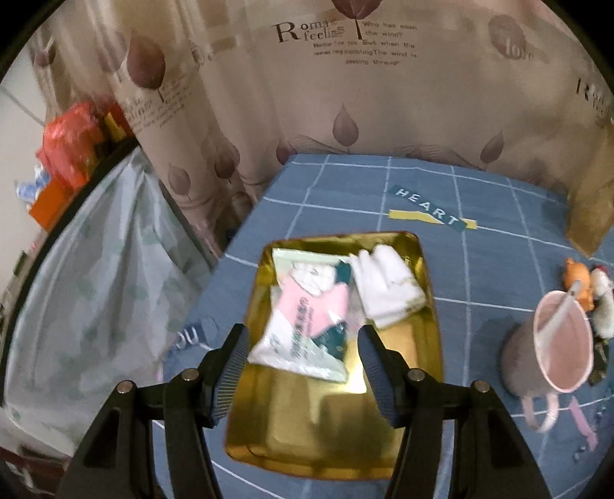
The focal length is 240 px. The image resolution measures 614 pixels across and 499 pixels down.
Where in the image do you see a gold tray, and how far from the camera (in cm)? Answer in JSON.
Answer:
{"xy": [307, 422], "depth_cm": 19.4}

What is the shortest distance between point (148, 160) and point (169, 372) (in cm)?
58.2

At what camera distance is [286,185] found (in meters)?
0.41

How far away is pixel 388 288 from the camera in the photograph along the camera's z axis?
23.5 cm

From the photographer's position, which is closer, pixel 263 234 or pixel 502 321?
pixel 502 321

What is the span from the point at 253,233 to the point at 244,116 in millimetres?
254

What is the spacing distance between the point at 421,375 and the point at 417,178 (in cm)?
37.5

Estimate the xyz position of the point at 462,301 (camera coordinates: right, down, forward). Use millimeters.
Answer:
(184, 42, 223)

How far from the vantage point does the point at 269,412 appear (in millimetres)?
206

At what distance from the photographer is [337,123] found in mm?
387

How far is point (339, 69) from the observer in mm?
288

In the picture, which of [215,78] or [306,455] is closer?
[306,455]

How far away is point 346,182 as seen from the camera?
1.267 ft

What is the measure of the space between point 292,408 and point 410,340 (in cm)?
13.9

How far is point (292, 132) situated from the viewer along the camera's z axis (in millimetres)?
446

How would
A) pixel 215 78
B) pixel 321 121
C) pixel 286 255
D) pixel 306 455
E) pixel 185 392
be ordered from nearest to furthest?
pixel 185 392 → pixel 306 455 → pixel 286 255 → pixel 215 78 → pixel 321 121

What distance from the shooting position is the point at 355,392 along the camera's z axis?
0.20m

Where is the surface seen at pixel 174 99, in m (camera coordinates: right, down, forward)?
(-0.273, -0.353, 0.354)

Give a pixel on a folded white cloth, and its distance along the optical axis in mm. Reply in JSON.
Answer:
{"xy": [388, 292], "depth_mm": 230}
